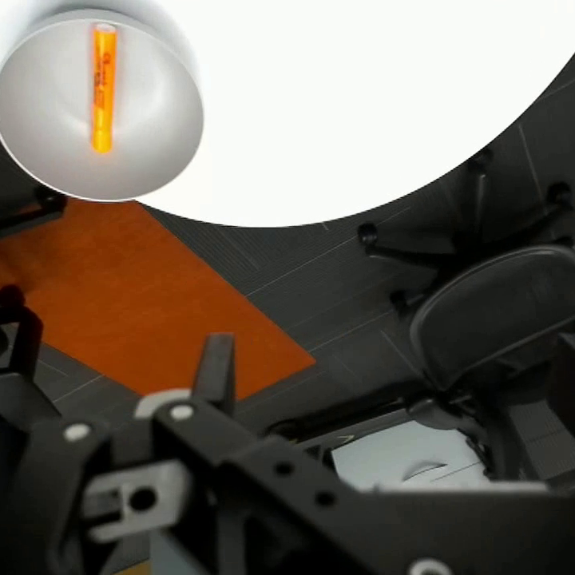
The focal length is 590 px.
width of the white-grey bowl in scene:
168 millimetres
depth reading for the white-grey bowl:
516 millimetres
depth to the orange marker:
553 millimetres
